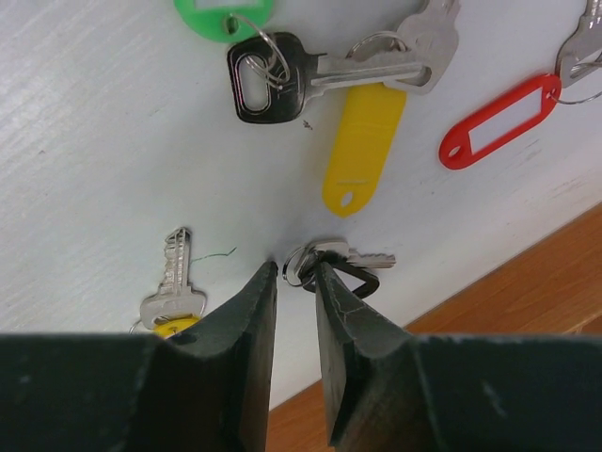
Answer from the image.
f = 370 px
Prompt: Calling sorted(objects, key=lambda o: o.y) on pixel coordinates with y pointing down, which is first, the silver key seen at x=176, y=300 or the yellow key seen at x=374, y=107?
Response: the yellow key

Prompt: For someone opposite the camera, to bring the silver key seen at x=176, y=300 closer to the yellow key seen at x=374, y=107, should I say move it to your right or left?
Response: left

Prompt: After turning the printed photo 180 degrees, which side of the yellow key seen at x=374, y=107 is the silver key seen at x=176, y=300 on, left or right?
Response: right

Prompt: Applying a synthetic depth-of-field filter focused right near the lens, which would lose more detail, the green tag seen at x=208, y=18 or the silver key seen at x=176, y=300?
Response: the silver key

